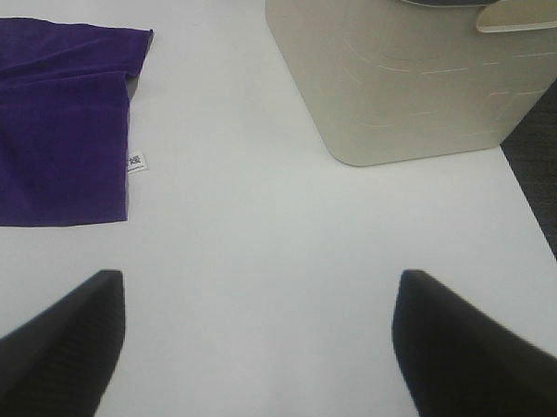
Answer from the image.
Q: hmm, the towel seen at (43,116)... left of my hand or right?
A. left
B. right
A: A
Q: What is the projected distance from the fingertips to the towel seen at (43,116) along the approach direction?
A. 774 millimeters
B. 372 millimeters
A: B
